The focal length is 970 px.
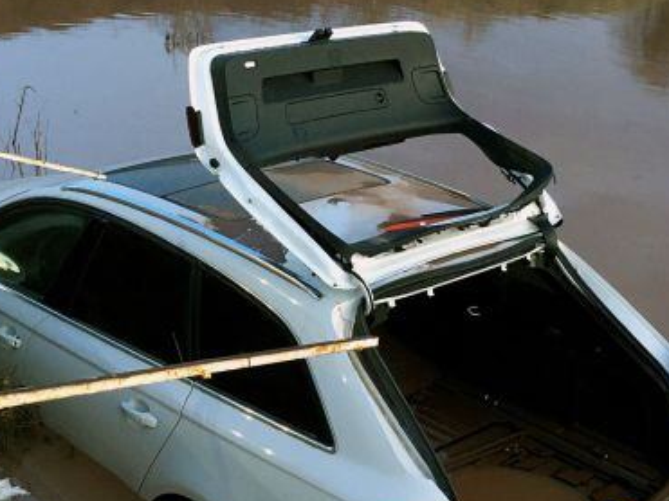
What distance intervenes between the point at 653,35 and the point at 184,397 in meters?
14.7

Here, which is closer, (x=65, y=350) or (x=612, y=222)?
(x=65, y=350)

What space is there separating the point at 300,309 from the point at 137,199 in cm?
107

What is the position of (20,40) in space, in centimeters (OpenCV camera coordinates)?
(-435, -293, 1365)

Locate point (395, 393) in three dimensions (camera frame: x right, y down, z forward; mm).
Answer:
(194, 449, 3071)

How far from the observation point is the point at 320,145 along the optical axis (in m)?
3.63

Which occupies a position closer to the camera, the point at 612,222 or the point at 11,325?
the point at 11,325

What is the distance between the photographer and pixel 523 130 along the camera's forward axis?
10081 millimetres

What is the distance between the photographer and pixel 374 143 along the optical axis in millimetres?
3774

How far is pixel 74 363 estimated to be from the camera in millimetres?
3867

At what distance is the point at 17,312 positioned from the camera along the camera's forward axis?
4204 mm

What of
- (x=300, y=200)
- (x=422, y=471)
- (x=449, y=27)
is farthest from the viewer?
(x=449, y=27)

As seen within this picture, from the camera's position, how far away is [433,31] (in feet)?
52.5

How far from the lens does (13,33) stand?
14122 mm

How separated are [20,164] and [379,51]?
5455mm

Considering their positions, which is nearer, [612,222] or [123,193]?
[123,193]

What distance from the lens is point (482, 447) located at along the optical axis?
4.23m

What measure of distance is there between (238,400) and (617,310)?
151cm

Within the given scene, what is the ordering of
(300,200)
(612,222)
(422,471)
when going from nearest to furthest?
(422,471)
(300,200)
(612,222)

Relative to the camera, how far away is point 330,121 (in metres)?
3.67

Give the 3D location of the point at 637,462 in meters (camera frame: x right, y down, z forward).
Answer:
(1.23, 0.86, 3.91)

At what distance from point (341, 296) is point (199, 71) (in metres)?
0.97

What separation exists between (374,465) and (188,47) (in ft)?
37.7
